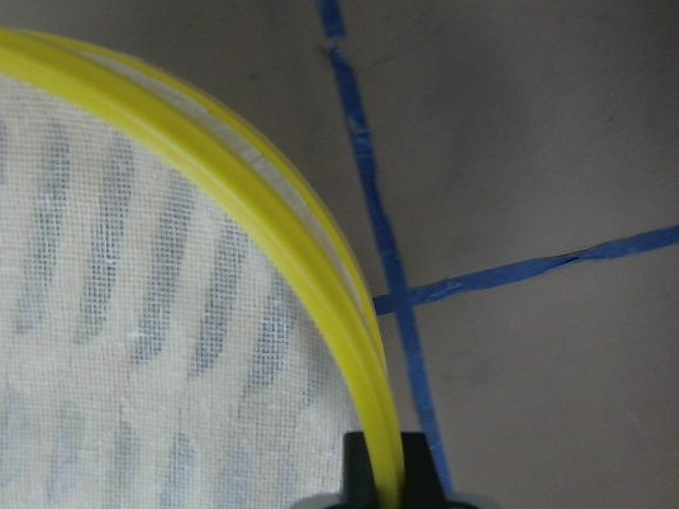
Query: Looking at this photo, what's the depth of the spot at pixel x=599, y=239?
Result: The spot at pixel x=599, y=239 sits about 30.1 centimeters away.
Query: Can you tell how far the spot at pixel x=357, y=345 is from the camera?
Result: Somewhere near 13.4 centimeters.
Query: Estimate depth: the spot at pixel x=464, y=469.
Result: Approximately 32.2 centimeters.
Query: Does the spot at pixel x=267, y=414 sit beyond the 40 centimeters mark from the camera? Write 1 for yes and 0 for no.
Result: 0
